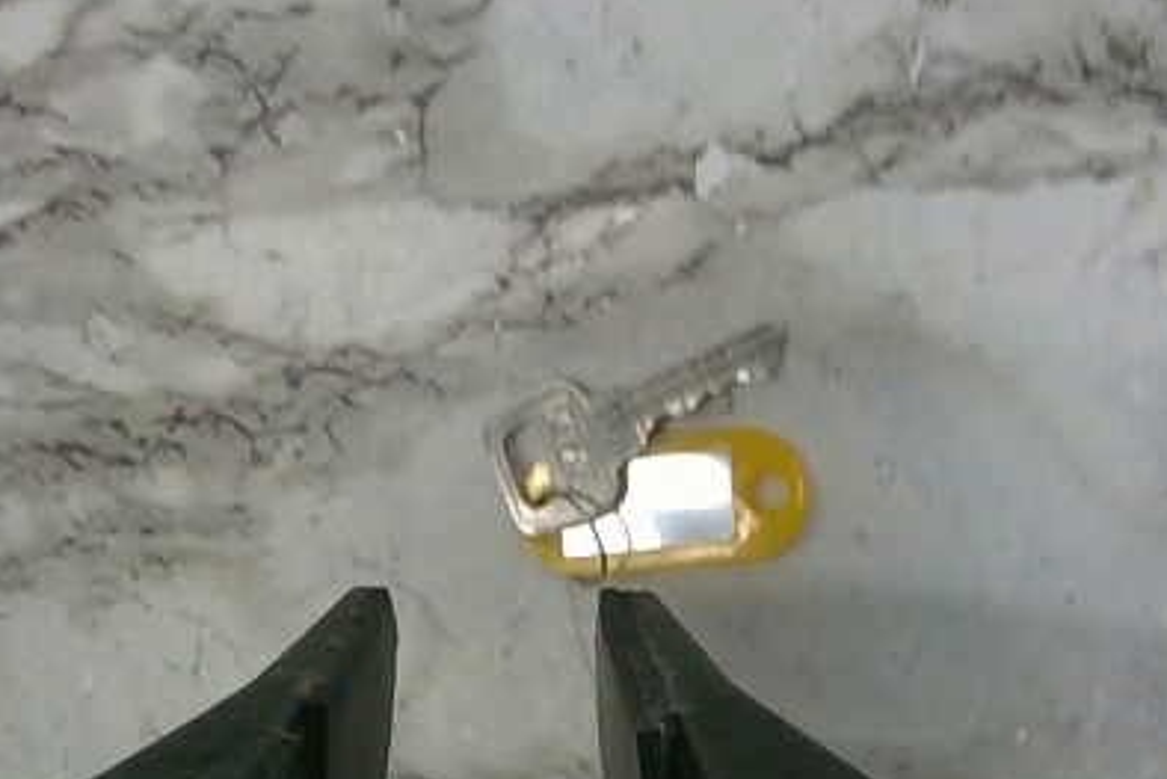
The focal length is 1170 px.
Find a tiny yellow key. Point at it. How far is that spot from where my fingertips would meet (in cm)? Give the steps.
Where the fingertips would meet: pixel (494, 611), depth ~ 14.9 cm
Tiny yellow key: pixel (715, 493), depth ~ 19.1 cm
Ahead = object depth - fingertip depth = 19.1 - 14.9 = 4.2 cm
Right of the fingertips ~ 3.4 cm
Down from the fingertips ~ -1.4 cm
Distance = sqrt(ahead**2 + right**2 + down**2) = sqrt(4.2**2 + 3.4**2 + (-1.4)**2) = 5.6 cm
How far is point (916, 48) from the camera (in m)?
0.175
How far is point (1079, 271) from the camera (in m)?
0.171
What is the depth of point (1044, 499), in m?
0.175
